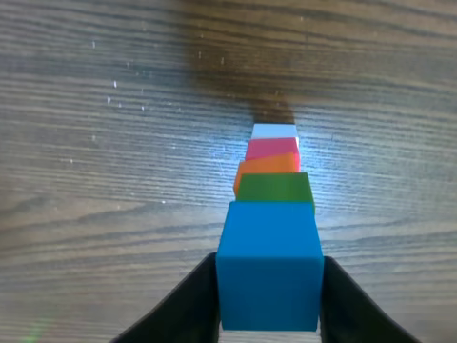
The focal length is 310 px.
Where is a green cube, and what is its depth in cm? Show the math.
Location: (282, 186)
Edges: (241, 182), (311, 191)
Span in the image = √((311 − 241)² + (191 − 182)²) = 71 px
Physical span ≈ 2.4 cm
Depth = focal length × physical span ÷ span in the image = 310 × 2.4 ÷ 71 = 10.5 cm
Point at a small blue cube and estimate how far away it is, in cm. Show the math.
Location: (268, 257)
Edges: (216, 266), (323, 266)
Span in the image = 323 − 216 = 107 px
Physical span ≈ 2.6 cm
Depth = focal length × physical span ÷ span in the image = 310 × 2.6 ÷ 107 = 7.5 cm
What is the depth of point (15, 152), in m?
0.199
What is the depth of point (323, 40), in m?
0.172
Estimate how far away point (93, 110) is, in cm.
18.8
